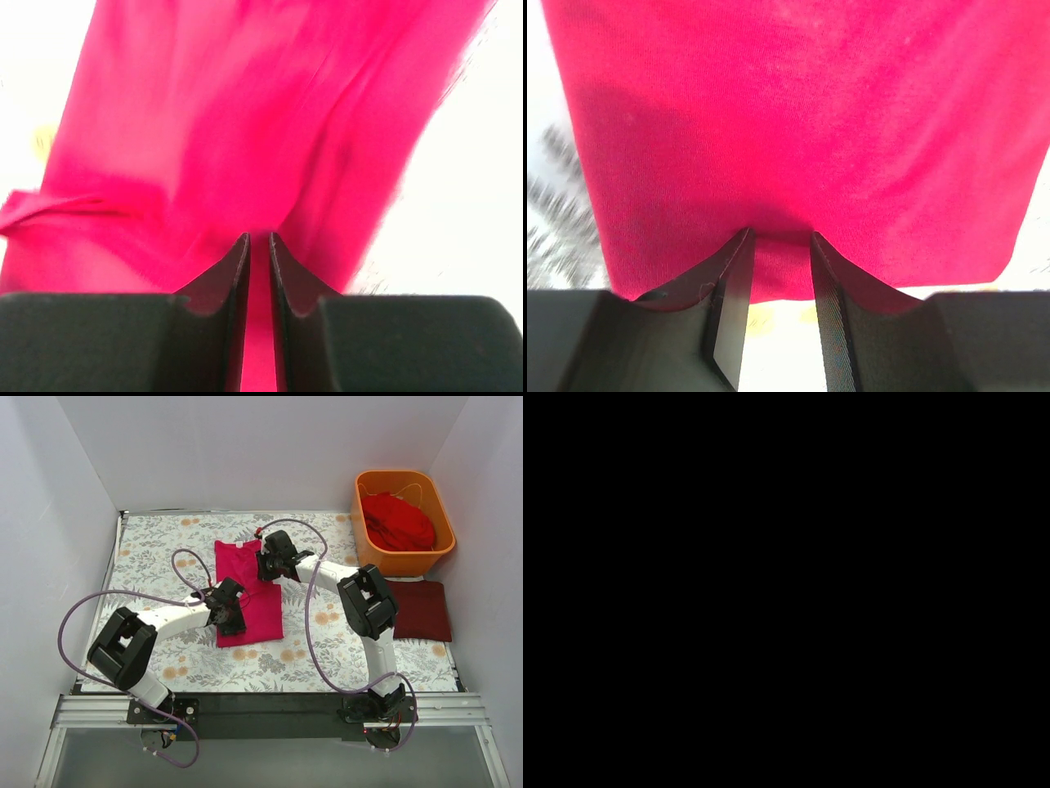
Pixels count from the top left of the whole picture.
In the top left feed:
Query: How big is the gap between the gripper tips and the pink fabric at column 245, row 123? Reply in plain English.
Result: Straight-line range from the fingertips to the pink fabric at column 245, row 123: 5.8 cm.
